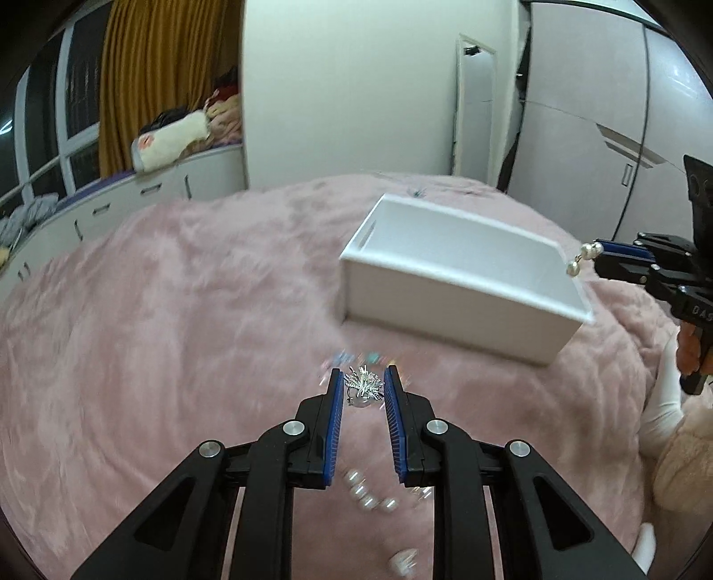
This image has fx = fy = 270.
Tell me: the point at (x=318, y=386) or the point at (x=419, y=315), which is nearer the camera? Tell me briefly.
That's the point at (x=318, y=386).

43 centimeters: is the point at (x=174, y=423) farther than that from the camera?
no

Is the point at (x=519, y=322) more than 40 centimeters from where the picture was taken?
no

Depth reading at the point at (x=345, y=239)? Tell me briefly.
About 46.2 centimeters from the camera.

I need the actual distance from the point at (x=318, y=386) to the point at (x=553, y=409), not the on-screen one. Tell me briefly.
roughly 26.4 centimeters

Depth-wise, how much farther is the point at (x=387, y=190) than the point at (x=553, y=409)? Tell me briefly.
The point at (x=387, y=190) is 40.4 centimeters farther back.

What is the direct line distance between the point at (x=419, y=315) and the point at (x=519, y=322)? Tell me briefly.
That's roughly 11.4 centimeters.

